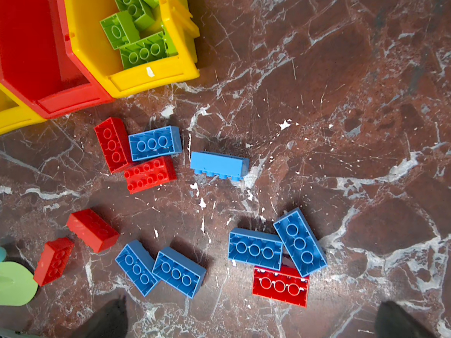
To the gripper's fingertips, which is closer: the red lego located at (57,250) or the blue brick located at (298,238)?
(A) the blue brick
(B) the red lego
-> A
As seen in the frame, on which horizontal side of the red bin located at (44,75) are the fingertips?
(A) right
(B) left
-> A
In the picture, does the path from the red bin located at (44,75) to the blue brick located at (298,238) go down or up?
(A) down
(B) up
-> A
